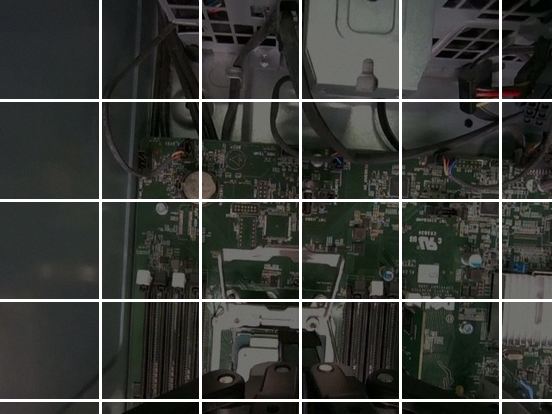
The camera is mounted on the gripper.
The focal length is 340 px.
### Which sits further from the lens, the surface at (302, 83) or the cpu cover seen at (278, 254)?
The cpu cover seen at (278, 254) is the more distant one.

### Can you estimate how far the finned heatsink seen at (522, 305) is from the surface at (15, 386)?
The distance is about 252mm.

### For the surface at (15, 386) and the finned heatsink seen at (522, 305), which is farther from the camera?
the finned heatsink seen at (522, 305)

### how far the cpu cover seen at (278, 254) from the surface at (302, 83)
Close to 107mm.

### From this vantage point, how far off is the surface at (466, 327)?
211mm from the camera.

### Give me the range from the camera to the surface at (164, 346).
It's 211mm away.

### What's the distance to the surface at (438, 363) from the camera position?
Approximately 214mm.

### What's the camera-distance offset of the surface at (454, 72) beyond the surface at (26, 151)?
I'd say 105mm.

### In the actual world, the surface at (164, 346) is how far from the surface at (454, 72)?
Approximately 259mm.

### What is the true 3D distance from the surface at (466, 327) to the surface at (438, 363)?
About 29mm, straight-line.

